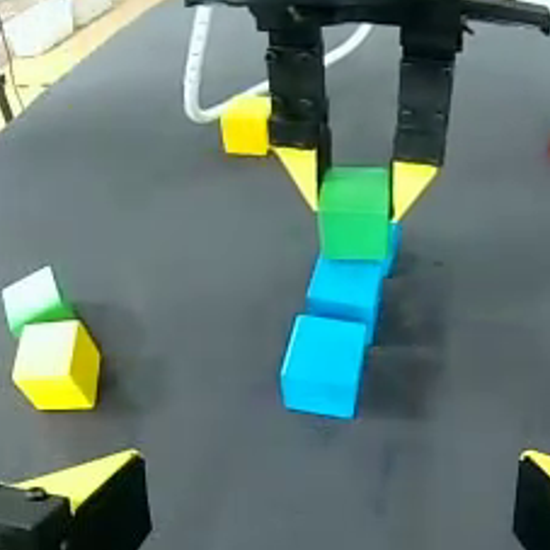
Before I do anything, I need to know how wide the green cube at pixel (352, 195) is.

3 cm.

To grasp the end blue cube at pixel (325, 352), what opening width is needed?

3 cm.

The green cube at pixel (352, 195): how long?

4 cm.

